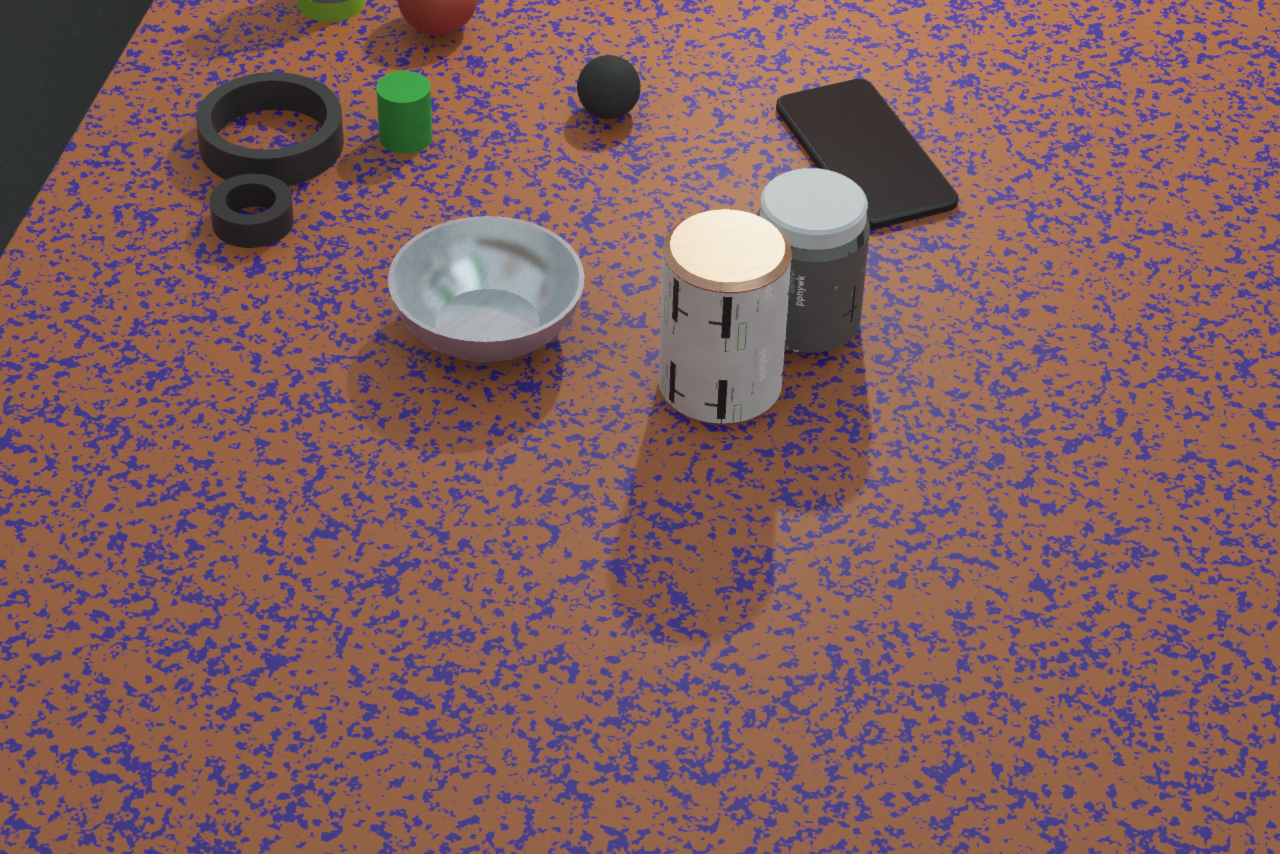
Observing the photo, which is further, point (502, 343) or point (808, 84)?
point (808, 84)

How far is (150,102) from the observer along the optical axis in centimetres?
183.6

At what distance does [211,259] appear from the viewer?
5.631 feet

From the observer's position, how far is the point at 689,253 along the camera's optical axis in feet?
5.11

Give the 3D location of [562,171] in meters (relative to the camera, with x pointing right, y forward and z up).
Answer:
(-0.051, 1.790, 0.168)

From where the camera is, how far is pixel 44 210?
5.738 feet

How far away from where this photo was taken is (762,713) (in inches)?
57.03

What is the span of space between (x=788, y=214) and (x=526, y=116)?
0.963 feet

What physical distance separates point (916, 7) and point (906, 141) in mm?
171

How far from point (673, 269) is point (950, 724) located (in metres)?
0.31

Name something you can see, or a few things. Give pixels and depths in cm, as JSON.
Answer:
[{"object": "bowl", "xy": [486, 287], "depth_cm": 169.4}]

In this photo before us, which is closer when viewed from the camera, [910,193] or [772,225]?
[772,225]

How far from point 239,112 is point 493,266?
24.5cm

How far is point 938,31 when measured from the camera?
191.7 centimetres

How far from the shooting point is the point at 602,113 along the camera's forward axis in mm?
1814

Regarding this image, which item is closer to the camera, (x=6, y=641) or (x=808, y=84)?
(x=6, y=641)

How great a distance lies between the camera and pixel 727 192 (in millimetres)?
1777

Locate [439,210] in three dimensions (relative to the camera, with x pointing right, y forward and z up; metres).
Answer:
(-0.129, 1.757, 0.140)
